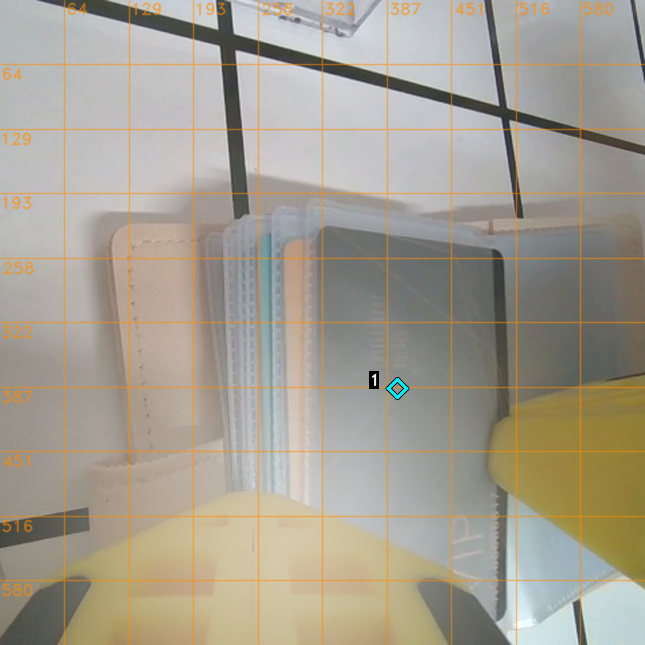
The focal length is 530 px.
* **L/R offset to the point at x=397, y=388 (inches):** right 1.1
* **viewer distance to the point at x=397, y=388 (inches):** 4.2
